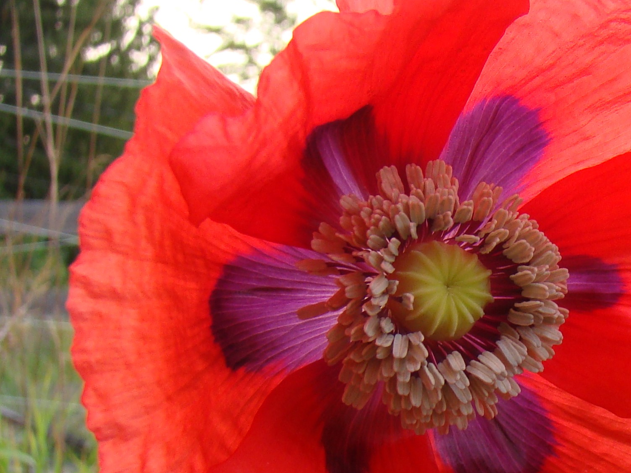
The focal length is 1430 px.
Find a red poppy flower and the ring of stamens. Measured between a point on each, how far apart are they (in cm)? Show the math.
Red poppy flower: pixel (463, 325), depth ≈ 19.9 cm
Ring of stamens: pixel (386, 310), depth ≈ 19.9 cm
Offset in the image plane ≈ 1.1 cm
Depth offset = 19.9 - 19.9 = 0.0 cm
Total distance = √(offset in the image plane² + depth offset²) = √(1.1² + 0.0²) = 1.1 cm
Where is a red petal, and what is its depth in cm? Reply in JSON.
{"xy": [158, 317], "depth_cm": 18.1}
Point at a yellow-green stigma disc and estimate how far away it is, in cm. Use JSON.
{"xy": [441, 290], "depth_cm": 19.8}
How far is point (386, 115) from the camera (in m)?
0.201
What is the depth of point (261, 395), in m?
0.202
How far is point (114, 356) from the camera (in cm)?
17.4
